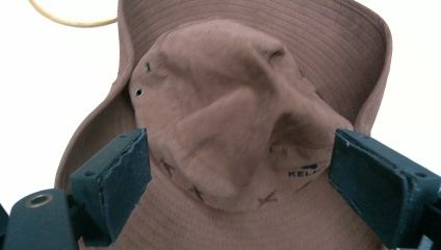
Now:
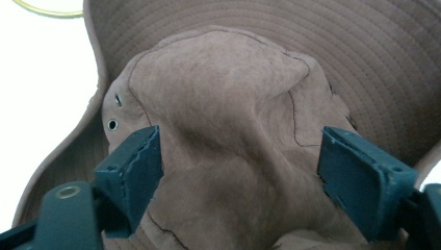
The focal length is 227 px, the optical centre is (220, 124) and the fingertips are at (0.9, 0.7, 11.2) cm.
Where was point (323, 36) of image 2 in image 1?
[291, 37]
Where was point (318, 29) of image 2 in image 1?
[287, 32]
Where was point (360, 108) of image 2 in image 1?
[323, 87]
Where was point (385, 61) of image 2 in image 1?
[336, 50]
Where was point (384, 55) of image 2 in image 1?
[334, 46]
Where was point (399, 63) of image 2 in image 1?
[345, 50]
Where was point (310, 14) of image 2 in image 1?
[279, 21]
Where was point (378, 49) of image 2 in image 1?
[330, 42]
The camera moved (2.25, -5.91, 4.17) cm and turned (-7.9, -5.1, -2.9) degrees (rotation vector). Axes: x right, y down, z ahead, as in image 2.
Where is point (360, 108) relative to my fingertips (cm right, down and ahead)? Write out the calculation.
In image 1: (323, 87)
Lens distortion: small
Corrected for the turn = (323, 87) rotated by (7.9, 5.1, 2.9) degrees = (355, 58)
Parallax in y = 58 - 108 = -50 px
Pixels from centre = 58 - 124 = -66 px
Depth = (focal length · move down - pixels from centre · move ahead) / parallax = (227 · (-5.91) - (-66) · 4.17) / (-50) = (-1341.57 - (-275.22)) / (-50) = -1066.35 / (-50) = 21.3 cm
Right of the camera = (x - centre x) · depth / focal length = (360 - 220) · 21.3 / 227 = 13.1 cm
Down from the camera = (y - centre y) · depth / focal length = (108 - 124) · 21.3 / 227 = -1.5 cm
From the fingertips = (right, down, depth) - fingertips = (13.1, -1.5, 21.3) - (0.9, 0.7, 11.2) = (12.2, -2.2, 10.1) cm
Between the fingers? no
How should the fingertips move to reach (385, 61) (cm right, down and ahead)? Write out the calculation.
In image 1: (336, 50)
Lens distortion: small
Corrected for the turn = (336, 50) rotated by (7.9, 5.1, 2.9) degrees = (375, 16)
Parallax in y = 16 - 61 = -45 px
Pixels from centre = 16 - 124 = -108 px
Depth = (focal length · move down - pixels from centre · move ahead) / parallax = (227 · (-5.91) - (-108) · 4.17) / (-45) = (-1341.57 - (-450.36)) / (-45) = -891.21 / (-45) = 19.8 cm
Right of the camera ≈ 14.6 cm
Down from the camera ≈ -5.5 cm
From the fingertips = (right, down, depth) - fingertips = (14.6, -5.5, 19.8) - (0.9, 0.7, 11.2) = (13.7, -6.2, 8.6) cm
Between the fingers? no
